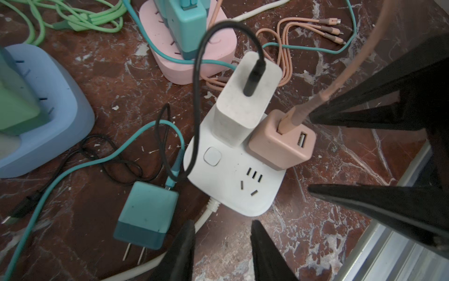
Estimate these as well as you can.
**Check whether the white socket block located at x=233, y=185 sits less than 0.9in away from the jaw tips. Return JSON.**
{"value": false}

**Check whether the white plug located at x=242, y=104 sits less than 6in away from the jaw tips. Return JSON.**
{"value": true}

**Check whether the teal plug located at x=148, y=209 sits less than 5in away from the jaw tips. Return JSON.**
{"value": true}

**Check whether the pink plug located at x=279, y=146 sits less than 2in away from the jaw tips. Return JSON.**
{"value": false}

